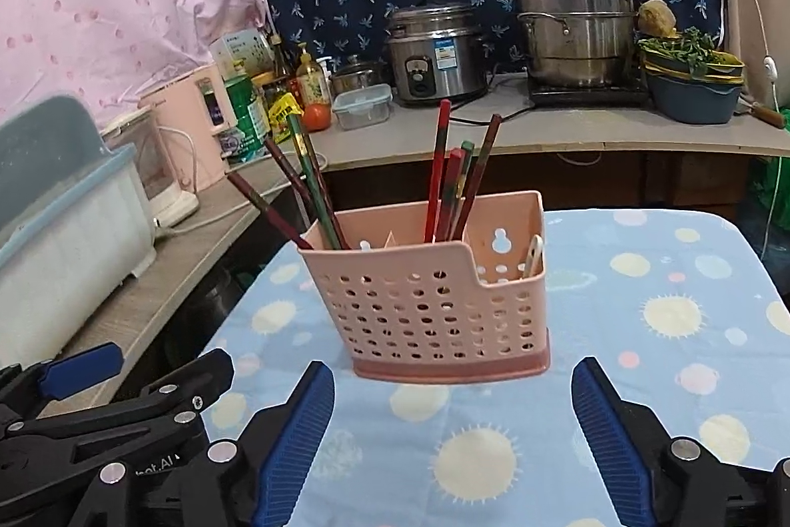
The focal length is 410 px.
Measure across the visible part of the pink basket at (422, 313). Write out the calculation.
Real size ≈ 16.0 cm
Opposite edges: (418, 202), (436, 383)
Size in pixels = √((436 - 418)² + (383 - 202)²) = 182 px
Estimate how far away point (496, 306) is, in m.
0.308
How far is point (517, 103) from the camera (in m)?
0.936
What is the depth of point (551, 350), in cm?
36.8
